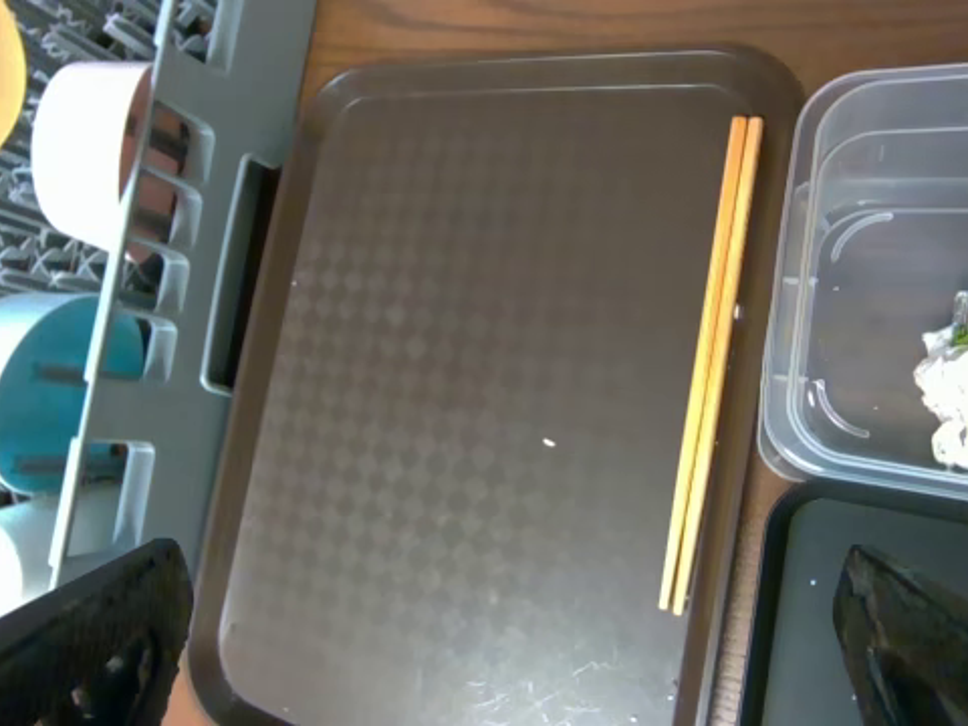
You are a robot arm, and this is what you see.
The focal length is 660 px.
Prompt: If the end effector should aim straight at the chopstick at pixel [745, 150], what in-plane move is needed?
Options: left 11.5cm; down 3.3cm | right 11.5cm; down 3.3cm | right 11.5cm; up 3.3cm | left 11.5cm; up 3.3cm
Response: right 11.5cm; up 3.3cm

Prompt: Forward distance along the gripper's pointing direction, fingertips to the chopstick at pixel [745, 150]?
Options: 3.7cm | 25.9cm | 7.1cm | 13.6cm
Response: 25.9cm

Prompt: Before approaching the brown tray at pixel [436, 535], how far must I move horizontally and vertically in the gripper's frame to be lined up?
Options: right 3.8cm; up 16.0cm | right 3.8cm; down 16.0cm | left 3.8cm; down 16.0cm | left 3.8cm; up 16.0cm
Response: left 3.8cm; down 16.0cm

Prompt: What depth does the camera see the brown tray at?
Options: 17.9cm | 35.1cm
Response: 35.1cm

